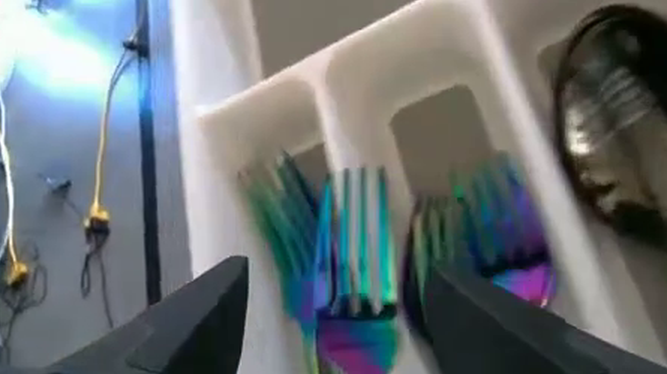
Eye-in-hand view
> The spot at pixel column 44, row 80 — depth? (in cm) No need to be exact.
232 cm
> Depth estimate for the rainbow fork at column 352, row 326, please. (in cm) No need to be exact.
16 cm
> I want to know how far the spot at pixel column 571, row 320 is from the camera. (in cm) No need to be exact.
14 cm
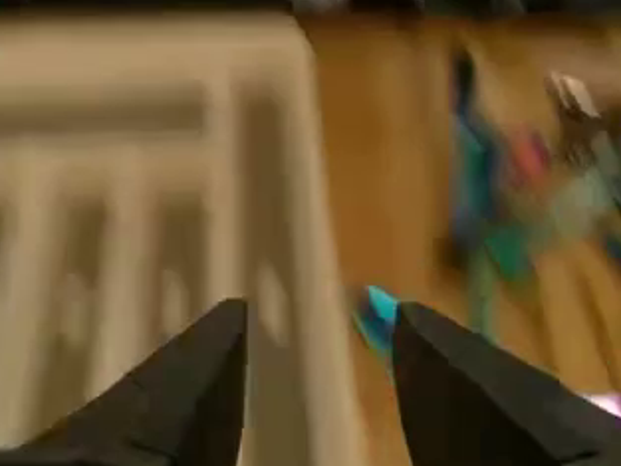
> The tray at column 20, row 234 — depth? (in cm) No need to be exact.
39 cm
> Depth estimate for the spot at pixel column 596, row 78, please. (in cm) No need to be exact.
54 cm
> I want to know how far the spot at pixel column 342, row 203 is from the camera. (in cm) No need to be exact.
45 cm
